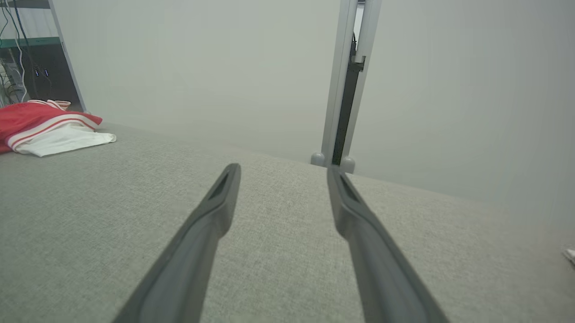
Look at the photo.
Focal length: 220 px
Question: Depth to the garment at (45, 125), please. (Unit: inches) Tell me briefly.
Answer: Measured from the camera, the garment at (45, 125) is 13.0 in away.

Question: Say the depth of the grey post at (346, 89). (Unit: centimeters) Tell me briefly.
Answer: The distance from the camera to the grey post at (346, 89) is 55.3 cm.

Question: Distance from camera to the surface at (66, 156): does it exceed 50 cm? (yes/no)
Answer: no

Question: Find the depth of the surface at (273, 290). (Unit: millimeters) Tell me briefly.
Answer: Measured from the camera, the surface at (273, 290) is 149 mm away.

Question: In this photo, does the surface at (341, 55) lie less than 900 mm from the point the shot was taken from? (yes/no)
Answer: yes

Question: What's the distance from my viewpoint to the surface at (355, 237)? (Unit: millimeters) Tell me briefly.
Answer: The camera sees the surface at (355, 237) at a depth of 77 mm.

